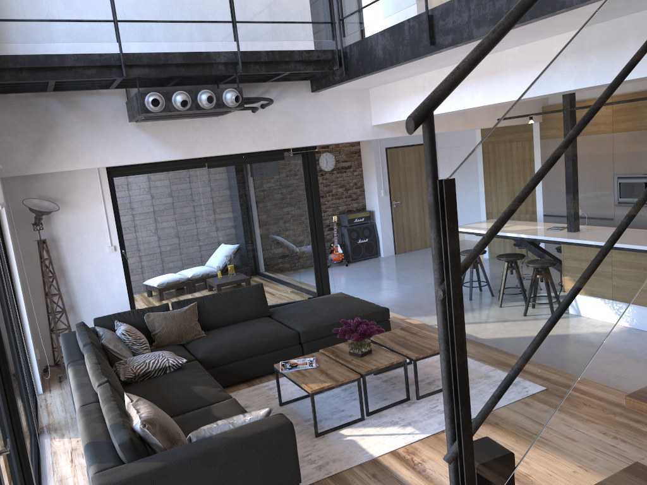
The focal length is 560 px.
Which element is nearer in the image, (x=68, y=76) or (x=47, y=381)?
(x=68, y=76)

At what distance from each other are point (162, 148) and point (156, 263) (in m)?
1.80

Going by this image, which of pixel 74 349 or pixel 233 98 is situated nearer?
pixel 74 349

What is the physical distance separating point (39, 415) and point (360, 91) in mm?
4929

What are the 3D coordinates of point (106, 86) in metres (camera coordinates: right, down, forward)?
(-2.14, -1.63, 5.53)

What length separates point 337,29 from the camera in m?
7.31

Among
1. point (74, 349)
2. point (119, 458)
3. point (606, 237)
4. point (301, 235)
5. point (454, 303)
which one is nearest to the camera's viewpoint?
point (454, 303)

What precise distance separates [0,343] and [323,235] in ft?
16.3

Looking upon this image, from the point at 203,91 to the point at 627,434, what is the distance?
4.43 meters

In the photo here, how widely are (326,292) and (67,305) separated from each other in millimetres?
3193

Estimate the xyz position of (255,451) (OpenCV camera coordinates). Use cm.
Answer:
(-35, 102, 285)

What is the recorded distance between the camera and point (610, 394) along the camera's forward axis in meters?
4.07

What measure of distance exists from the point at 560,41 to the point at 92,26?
3894 millimetres

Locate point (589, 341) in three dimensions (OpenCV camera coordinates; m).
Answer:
(0.64, 0.22, 1.34)

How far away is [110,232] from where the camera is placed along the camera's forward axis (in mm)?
6101

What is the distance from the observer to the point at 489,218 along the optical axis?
1151 mm

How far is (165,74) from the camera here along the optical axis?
5.17 metres

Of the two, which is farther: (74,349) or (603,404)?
(74,349)

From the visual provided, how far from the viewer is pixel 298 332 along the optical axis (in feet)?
17.2

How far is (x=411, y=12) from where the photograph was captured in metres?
6.56

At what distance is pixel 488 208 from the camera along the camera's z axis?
1147 mm

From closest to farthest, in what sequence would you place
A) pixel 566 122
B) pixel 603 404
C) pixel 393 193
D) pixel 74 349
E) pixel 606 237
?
pixel 566 122, pixel 606 237, pixel 603 404, pixel 74 349, pixel 393 193

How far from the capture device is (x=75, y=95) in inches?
215
